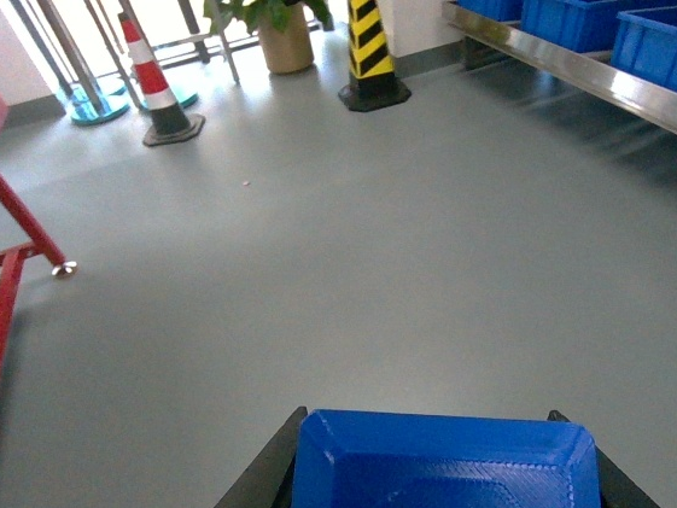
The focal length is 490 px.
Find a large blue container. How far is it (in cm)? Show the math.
Pixel: (404, 497)
Opposite edges: (293, 494), (597, 494)
Size in the image = 597 - 293 = 304 px
Physical size: about 4.1 cm
Depth = focal length * physical size / size in the image = 490 * 4.1 / 304 = 6.6 cm
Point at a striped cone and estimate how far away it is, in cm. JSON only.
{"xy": [181, 121], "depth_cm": 241.0}
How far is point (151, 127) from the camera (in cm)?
250.3
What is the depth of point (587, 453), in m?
0.069
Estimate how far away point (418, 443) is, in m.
0.070
